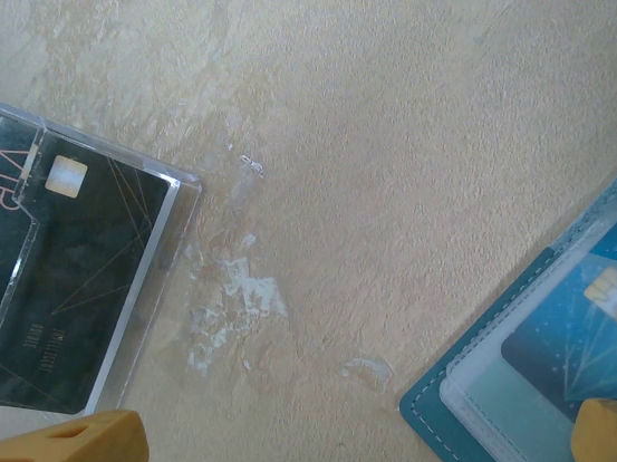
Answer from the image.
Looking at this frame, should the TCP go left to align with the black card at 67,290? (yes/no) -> yes
